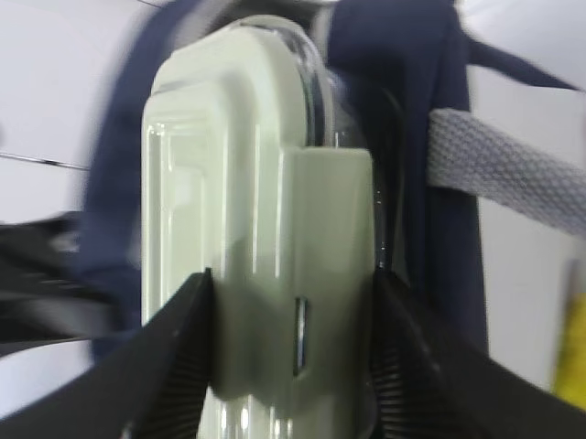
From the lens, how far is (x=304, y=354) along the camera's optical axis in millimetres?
96

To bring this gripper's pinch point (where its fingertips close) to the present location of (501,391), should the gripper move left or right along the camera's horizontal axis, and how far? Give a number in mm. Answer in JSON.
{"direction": "right", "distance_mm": 31}

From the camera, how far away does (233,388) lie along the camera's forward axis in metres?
0.10

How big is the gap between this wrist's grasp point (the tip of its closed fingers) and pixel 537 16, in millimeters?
269

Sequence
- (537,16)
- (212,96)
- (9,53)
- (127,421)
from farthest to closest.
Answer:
1. (9,53)
2. (537,16)
3. (212,96)
4. (127,421)

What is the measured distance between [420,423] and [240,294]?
45 mm

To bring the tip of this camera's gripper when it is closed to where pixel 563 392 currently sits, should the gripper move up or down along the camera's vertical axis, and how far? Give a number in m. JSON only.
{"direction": "down", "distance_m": 0.066}

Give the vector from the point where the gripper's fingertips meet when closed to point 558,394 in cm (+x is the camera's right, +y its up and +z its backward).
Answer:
(12.8, -6.7, -9.7)

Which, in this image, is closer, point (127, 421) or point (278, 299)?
point (127, 421)

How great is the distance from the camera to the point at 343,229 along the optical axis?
9.7 centimetres

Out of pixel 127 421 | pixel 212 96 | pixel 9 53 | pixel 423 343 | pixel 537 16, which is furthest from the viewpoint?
pixel 9 53

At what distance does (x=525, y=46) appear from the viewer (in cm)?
29.1

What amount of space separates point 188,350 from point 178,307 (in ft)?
0.04

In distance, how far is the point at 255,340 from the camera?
9.9cm

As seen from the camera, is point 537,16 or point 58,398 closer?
point 58,398

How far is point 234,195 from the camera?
0.10 metres

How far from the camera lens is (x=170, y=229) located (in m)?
0.13

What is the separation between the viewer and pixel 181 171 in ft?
0.40

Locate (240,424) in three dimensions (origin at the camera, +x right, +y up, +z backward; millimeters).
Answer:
(-13, -53, -107)

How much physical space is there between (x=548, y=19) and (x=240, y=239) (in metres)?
0.28

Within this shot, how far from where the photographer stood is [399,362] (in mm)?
88

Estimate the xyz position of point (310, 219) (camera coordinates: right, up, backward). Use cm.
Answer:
(0.3, -0.3, -9.3)

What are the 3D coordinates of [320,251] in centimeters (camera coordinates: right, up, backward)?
(0.5, -1.0, -9.5)

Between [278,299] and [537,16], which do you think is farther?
[537,16]

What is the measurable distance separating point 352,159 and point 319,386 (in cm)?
5.0

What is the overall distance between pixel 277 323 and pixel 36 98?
62.9 centimetres
